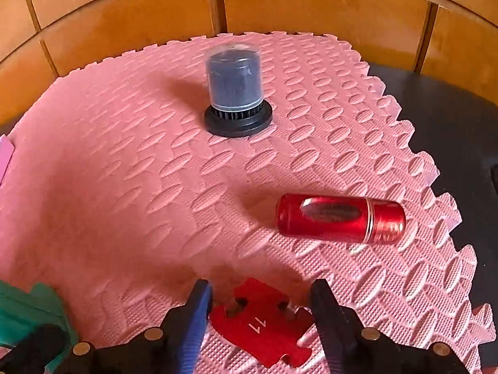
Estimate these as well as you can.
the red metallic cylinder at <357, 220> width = 2.3 centimeters.
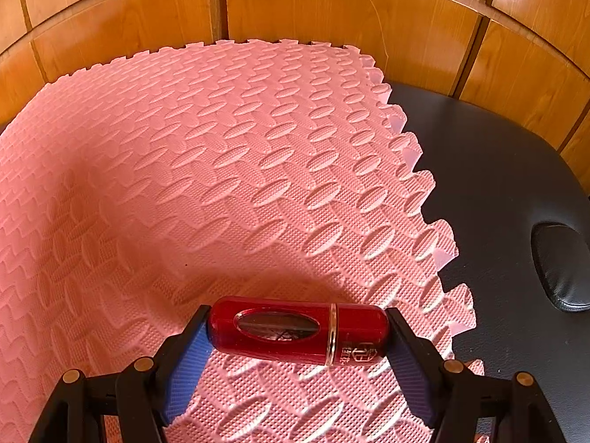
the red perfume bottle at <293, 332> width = 2.4 centimeters.
